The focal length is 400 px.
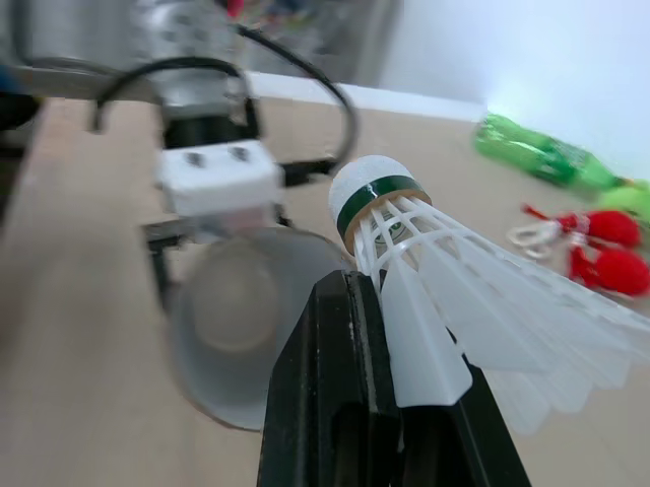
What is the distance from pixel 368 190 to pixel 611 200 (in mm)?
570

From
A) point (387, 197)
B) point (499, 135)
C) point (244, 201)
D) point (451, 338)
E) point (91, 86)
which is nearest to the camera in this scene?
point (451, 338)

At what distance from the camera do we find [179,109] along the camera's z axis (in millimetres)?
211

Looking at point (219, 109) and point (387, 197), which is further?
point (219, 109)

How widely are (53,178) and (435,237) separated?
1.221 ft

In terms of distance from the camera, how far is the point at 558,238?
476 mm

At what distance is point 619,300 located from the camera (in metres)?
0.403

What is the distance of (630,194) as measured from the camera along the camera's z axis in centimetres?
51.8

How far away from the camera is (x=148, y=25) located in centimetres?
20.8

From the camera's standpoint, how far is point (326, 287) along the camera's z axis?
0.252ft

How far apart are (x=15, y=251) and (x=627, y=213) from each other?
65.5 cm

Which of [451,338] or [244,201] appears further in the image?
[244,201]

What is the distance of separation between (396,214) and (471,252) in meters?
0.022

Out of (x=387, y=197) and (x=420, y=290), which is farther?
(x=387, y=197)

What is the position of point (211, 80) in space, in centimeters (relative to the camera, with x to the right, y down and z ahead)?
(-6.4, -9.2, 21.8)

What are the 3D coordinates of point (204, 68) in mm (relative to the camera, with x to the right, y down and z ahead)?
(-68, -98, 215)

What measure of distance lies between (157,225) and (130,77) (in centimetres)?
7.9

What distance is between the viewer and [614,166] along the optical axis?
2.045 feet

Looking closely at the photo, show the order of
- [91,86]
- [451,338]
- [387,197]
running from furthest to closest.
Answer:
1. [91,86]
2. [387,197]
3. [451,338]

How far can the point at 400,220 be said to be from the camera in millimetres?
94

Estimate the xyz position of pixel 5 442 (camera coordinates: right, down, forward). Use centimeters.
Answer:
(-15.2, 9.2, 18.5)

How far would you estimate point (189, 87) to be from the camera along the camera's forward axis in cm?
21.3

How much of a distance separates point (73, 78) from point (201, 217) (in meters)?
0.123
